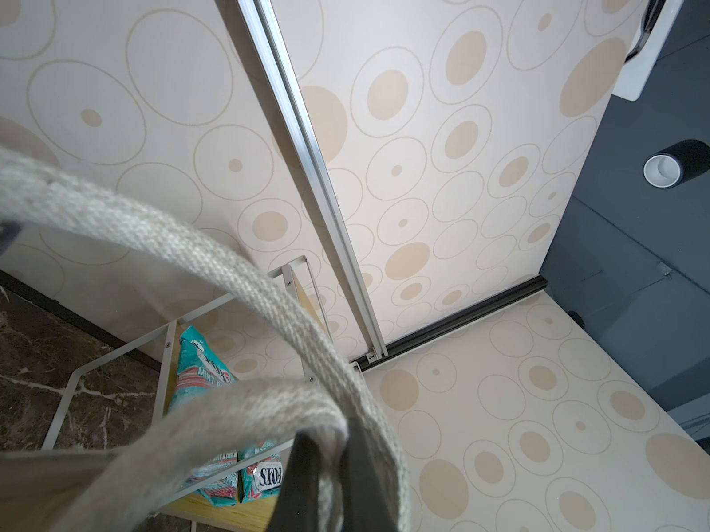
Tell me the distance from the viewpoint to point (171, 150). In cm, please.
About 35.2 cm.
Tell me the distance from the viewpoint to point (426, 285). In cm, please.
About 75.3 cm.
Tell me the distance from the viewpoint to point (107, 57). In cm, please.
About 27.5 cm.
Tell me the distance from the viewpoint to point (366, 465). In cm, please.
About 7.4 cm.
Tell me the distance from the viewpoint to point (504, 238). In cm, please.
About 73.2 cm.
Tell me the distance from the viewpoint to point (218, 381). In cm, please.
About 36.5 cm.
